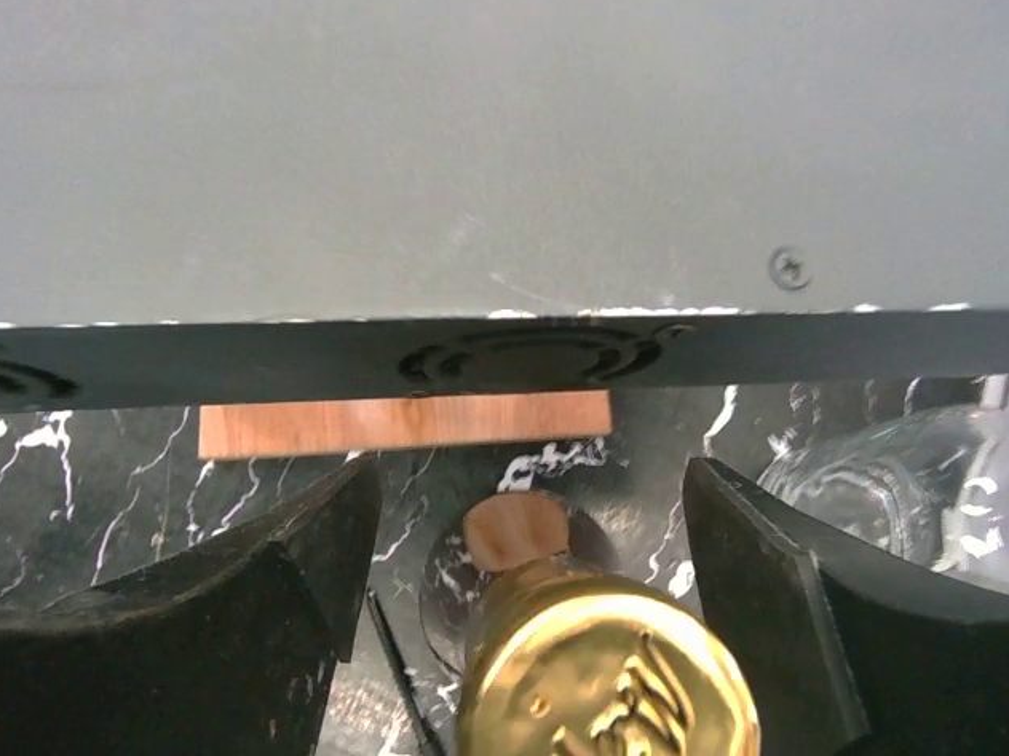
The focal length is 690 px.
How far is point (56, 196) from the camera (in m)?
0.071
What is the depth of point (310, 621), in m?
0.097
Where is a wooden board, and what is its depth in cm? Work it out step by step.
Pixel: (269, 429)
Edge pixels: (199, 433), (611, 416)
Span in pixels = sqrt((611 - 199)^2 + (433 - 416)^2) = 412 px
Physical span ≈ 22.2 cm
Distance = focal length * physical span / span in pixels = 690 * 22.2 / 412 = 37.2 cm
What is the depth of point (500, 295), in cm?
7.6
